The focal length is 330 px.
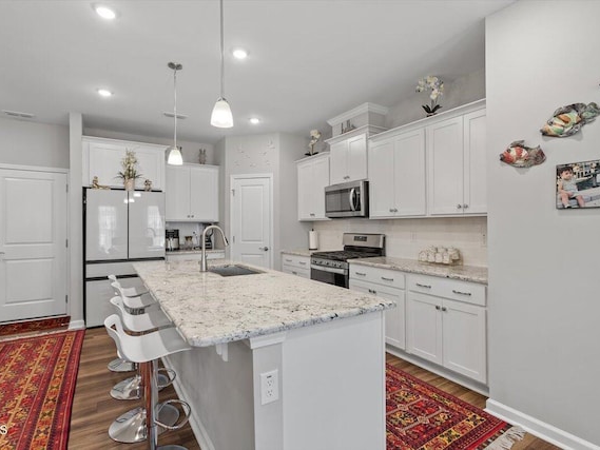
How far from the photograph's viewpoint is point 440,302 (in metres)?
2.64

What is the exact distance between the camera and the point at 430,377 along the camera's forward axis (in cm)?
273

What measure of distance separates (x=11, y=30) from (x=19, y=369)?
2.84 metres

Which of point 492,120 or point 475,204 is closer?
point 492,120

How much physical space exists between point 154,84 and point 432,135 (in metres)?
2.82

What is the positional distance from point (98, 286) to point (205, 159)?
8.19ft

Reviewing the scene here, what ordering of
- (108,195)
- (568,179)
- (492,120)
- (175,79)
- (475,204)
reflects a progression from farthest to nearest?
(108,195) > (175,79) > (475,204) > (492,120) > (568,179)

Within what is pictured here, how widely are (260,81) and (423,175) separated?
1.87m

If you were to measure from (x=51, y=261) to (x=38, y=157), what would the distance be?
146 centimetres

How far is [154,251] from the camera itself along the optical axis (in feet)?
15.2

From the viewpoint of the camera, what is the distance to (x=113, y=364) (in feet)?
10.0

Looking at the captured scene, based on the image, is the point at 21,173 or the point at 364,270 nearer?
the point at 364,270

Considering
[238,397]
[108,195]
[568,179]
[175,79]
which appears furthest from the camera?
[108,195]

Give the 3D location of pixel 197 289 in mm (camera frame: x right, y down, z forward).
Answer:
(-606, 383, 1961)

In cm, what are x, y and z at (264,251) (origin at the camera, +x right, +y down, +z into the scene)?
(-55, 41, 509)

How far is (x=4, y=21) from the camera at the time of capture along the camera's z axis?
236 centimetres

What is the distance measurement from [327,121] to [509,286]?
3.24 metres

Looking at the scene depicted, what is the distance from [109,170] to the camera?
4491mm

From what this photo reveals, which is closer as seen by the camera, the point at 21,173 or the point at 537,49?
the point at 537,49

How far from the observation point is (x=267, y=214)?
5107 millimetres

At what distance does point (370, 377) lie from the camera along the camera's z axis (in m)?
1.53

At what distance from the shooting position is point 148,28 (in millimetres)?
2426

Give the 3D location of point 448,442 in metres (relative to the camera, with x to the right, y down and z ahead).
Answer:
(0.89, 1.29, 1.91)
